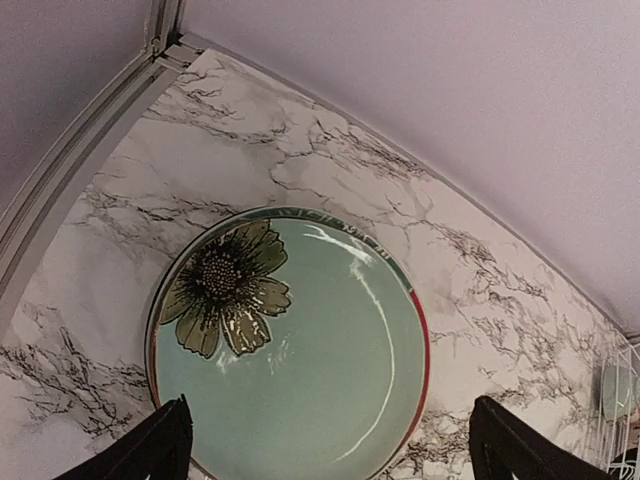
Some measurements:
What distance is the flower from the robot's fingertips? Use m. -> Looks like 0.139 metres.
